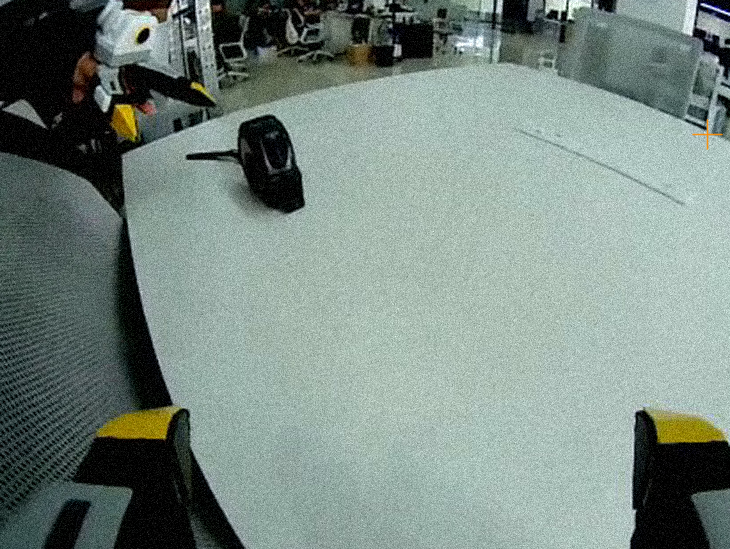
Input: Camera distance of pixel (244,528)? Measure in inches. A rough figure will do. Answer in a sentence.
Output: From where the picture was taken, pixel (244,528) is about 6 inches away.
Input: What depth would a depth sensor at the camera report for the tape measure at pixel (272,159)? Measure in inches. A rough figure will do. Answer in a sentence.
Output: Measured from the camera, the tape measure at pixel (272,159) is 14 inches away.
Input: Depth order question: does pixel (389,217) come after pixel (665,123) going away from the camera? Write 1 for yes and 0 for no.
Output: 0
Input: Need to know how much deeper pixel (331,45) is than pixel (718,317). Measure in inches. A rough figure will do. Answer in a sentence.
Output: Seen from the camera, pixel (331,45) lies further off than pixel (718,317) by about 172 inches.
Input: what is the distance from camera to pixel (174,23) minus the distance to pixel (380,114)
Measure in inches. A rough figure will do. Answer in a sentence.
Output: How much farther pixel (174,23) is than pixel (380,114) from the camera: 21 inches.
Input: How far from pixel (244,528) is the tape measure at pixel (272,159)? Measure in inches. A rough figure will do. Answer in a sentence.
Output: The 3D distance between the tape measure at pixel (272,159) and pixel (244,528) comes to 13 inches.
